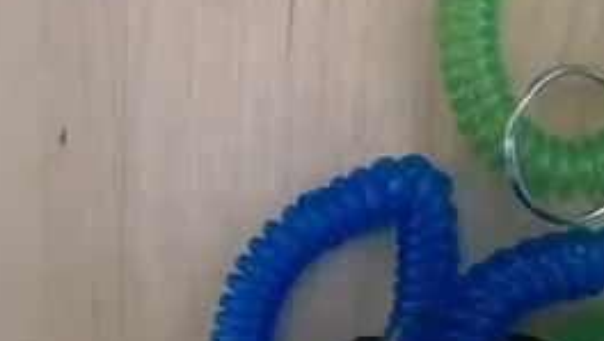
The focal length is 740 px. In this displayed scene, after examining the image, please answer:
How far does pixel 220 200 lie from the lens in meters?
0.123

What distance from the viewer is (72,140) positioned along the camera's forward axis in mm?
125

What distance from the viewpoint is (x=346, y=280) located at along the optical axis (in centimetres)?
11.5

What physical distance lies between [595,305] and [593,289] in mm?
13

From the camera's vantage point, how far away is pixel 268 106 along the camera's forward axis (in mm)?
122

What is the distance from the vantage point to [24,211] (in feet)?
0.411

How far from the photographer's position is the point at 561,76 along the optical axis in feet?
0.389

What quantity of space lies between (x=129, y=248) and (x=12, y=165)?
2.3 centimetres

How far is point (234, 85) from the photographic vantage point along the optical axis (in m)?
0.123

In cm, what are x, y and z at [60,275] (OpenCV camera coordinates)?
(-4.0, 1.8, 12.5)

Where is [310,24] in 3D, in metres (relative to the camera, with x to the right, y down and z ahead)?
(0.002, -0.023, 0.122)

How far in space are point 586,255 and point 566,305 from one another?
0.60 inches

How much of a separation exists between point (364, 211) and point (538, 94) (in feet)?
0.117

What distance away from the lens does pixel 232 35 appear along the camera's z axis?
123 mm

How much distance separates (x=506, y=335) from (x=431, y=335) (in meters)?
0.010

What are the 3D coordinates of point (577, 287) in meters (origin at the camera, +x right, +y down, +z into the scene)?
(0.037, 0.015, 0.095)

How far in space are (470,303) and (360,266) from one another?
0.073 feet

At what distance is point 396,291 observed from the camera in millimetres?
105
